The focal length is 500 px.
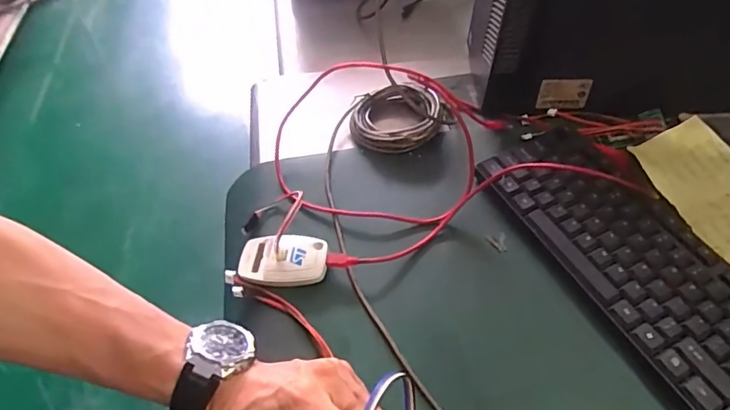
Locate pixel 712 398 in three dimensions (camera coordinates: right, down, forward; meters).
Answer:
(0.249, 0.138, 0.348)

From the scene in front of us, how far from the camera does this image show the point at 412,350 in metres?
0.411

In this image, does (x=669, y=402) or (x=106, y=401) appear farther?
(x=106, y=401)

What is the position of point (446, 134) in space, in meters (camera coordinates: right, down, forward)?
(0.092, -0.079, 0.560)

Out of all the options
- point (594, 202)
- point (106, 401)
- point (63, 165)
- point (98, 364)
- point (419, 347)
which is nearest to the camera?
point (98, 364)

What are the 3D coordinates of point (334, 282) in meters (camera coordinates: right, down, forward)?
(-0.026, 0.069, 0.455)

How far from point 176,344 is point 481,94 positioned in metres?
0.438

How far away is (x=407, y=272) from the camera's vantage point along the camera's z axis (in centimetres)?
45.5

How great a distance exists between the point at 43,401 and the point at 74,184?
1.046m

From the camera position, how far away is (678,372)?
14.24 inches

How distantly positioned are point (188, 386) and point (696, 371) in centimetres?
36.3

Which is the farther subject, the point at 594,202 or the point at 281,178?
the point at 281,178

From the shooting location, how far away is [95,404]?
1.183 meters

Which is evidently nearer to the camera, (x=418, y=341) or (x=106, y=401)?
(x=418, y=341)

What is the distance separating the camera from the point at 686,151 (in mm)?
502

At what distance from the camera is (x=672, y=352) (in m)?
0.368

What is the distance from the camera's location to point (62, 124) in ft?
6.423

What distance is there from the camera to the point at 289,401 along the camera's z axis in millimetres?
311

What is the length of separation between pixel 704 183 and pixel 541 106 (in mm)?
184

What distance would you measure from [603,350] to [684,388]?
5.9 centimetres

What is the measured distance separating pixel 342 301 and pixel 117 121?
6.129 ft

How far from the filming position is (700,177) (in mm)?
484

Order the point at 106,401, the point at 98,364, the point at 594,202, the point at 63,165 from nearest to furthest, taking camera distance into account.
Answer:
the point at 98,364
the point at 594,202
the point at 106,401
the point at 63,165
